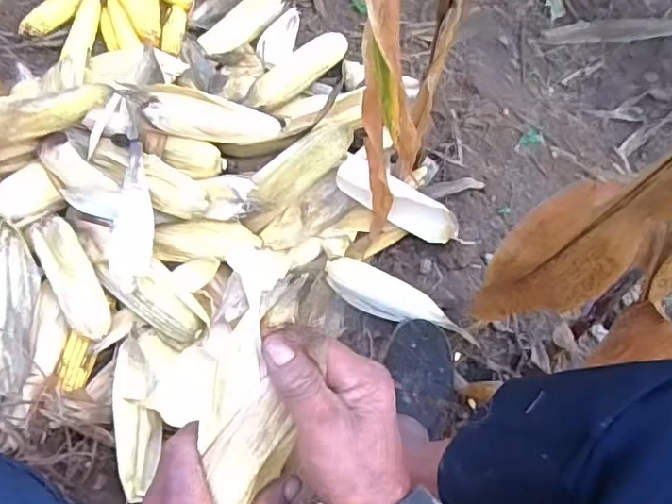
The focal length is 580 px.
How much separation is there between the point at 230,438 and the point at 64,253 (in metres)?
0.55

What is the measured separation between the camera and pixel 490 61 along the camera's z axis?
1253 mm

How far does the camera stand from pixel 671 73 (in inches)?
47.71

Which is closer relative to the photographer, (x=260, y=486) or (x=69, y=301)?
(x=260, y=486)

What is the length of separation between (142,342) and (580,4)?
1208 mm

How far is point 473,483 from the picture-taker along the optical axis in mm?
552

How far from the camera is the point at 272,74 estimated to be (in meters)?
1.03

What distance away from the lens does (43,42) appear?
1145 millimetres

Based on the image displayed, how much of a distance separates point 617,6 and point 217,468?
1.36 m

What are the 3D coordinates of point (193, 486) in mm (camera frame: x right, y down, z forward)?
(-89, 148, 361)

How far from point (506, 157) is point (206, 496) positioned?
0.91m

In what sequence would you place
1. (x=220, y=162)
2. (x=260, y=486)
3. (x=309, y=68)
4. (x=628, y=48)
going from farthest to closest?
1. (x=628, y=48)
2. (x=309, y=68)
3. (x=220, y=162)
4. (x=260, y=486)

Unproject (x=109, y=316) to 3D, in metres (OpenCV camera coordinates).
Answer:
(-0.317, 0.091, 0.800)

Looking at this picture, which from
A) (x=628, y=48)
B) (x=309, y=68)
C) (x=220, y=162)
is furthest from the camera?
(x=628, y=48)

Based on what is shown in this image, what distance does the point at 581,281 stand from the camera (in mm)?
563

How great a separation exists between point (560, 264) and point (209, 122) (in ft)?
1.82

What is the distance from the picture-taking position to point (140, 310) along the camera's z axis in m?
0.81

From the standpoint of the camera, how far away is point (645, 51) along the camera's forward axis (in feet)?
4.12

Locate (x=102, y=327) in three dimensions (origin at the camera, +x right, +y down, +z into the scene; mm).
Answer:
(-321, 104, 784)

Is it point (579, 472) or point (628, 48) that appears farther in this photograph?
point (628, 48)

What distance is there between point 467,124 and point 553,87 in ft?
0.86

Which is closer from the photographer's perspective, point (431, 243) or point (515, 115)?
point (431, 243)

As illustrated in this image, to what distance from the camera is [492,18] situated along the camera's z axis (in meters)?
1.32
